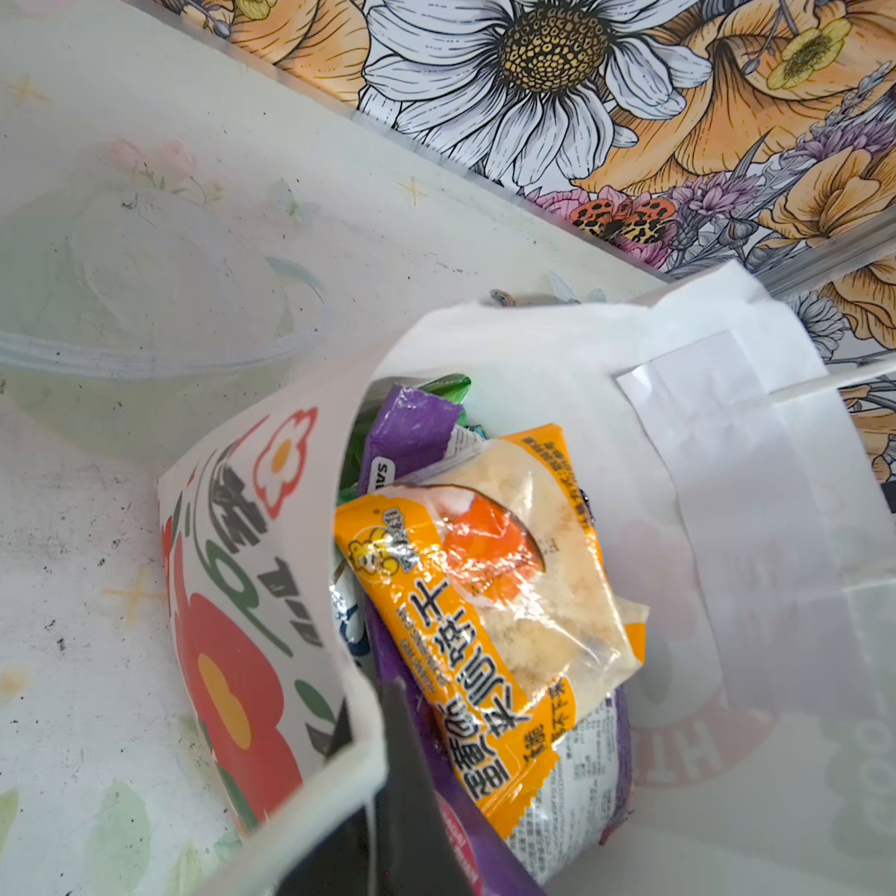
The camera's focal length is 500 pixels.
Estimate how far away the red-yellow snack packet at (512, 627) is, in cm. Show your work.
Actual size ≈ 7.8 cm
Edge pixels: (439, 464), (561, 735)
Size in pixels = √((561 − 439)² + (735 − 464)²) = 297 px
Distance = focal length × actual size ÷ size in pixels = 500 × 7.8 ÷ 297 = 13.1 cm
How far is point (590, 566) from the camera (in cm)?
14.3
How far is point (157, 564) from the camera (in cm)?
29.6
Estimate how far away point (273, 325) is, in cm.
38.5
